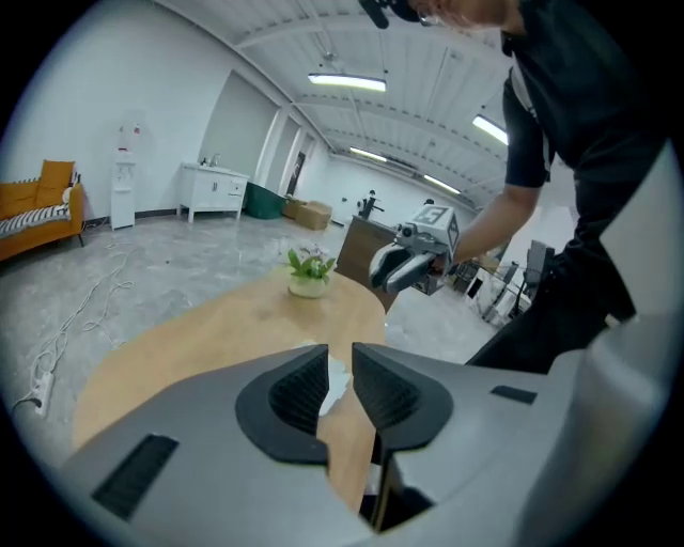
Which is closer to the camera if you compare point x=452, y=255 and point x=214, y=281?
point x=452, y=255
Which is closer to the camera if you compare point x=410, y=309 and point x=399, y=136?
point x=410, y=309
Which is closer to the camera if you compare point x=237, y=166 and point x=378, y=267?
point x=378, y=267
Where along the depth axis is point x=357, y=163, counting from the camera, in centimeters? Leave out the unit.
451
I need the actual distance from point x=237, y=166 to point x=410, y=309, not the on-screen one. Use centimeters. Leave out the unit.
384
